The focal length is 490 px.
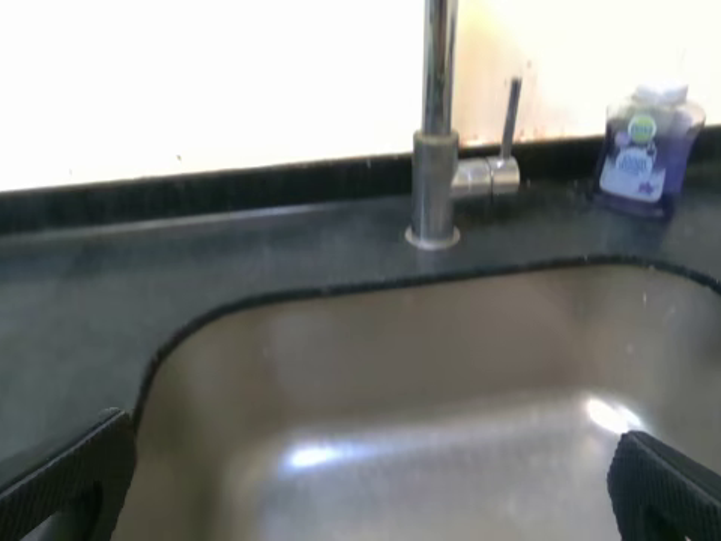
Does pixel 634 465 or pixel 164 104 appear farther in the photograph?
pixel 164 104

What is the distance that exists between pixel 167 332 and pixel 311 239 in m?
0.154

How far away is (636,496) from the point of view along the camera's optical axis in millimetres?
89

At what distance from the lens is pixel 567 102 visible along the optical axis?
506 mm

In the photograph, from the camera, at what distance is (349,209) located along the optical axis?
495 millimetres

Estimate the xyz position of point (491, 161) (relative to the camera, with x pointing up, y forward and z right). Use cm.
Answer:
(9.4, 42.4, 11.4)

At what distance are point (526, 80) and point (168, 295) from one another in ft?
1.287

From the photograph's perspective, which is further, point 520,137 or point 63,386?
point 520,137

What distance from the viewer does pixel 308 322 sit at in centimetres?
38.2

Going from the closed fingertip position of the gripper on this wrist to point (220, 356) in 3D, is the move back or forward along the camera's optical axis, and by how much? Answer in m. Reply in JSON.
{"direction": "forward", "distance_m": 0.267}

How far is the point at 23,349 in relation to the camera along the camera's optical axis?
35.0 centimetres

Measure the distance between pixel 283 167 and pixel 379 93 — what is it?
0.377ft

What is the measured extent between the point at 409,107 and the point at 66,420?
379mm

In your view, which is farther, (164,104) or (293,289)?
(164,104)

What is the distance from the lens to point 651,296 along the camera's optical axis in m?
0.398

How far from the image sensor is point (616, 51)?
19.07 inches

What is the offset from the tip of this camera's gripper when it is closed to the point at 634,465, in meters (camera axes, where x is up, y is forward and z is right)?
(-0.001, -0.007, 0.049)

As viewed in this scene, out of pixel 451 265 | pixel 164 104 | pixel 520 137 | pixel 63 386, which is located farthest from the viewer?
pixel 520 137

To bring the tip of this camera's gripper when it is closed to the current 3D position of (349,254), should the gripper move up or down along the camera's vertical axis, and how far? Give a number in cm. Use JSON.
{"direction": "up", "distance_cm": 4.9}

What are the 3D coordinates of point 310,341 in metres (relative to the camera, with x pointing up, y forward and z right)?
(-0.055, 0.377, -0.038)

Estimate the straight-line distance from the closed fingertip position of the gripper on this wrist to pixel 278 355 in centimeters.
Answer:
28.2

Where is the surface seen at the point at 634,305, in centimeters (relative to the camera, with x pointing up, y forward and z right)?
(-2.9, 39.4, 22.4)

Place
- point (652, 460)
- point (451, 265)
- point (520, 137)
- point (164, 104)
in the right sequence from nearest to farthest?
point (652, 460)
point (451, 265)
point (164, 104)
point (520, 137)

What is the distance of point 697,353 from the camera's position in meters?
0.356

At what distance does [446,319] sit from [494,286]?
1.98 inches

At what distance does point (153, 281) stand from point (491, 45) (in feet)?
1.228

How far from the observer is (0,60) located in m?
0.410
